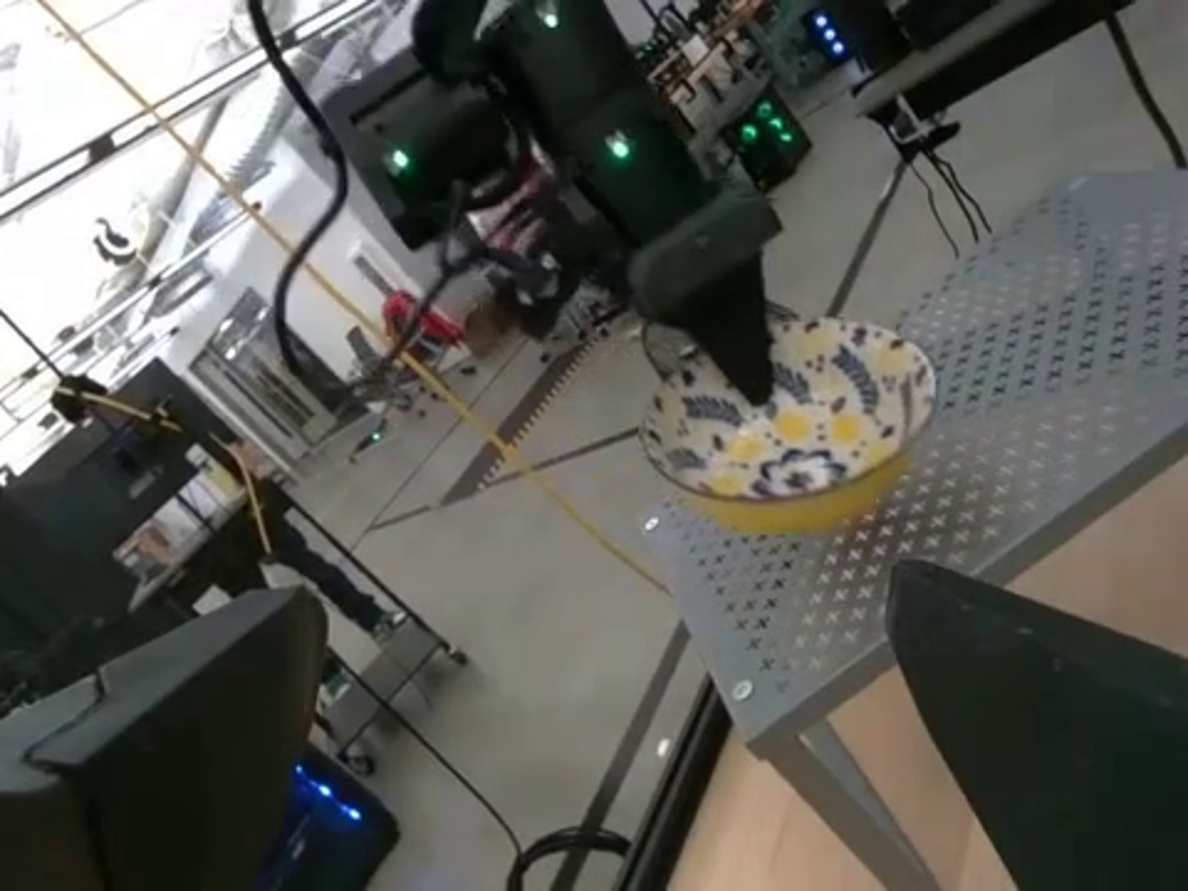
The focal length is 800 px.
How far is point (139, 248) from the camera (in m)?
4.214
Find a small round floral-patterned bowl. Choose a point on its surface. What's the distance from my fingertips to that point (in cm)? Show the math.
Where the fingertips would meet: pixel (600, 593), depth ≈ 11.0 cm
Small round floral-patterned bowl: pixel (785, 466), depth ≈ 36.1 cm
Ahead = object depth - fingertip depth = 36.1 - 11.0 = 25.1 cm
Right of the fingertips ≈ 10.7 cm
Down from the fingertips ≈ -1.3 cm
Straight-line distance = √(ahead² + right² + down²) = √(25.1² + 10.7² + (-1.3)²) = 27.3 cm
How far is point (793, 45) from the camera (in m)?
4.342
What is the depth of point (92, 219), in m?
4.065
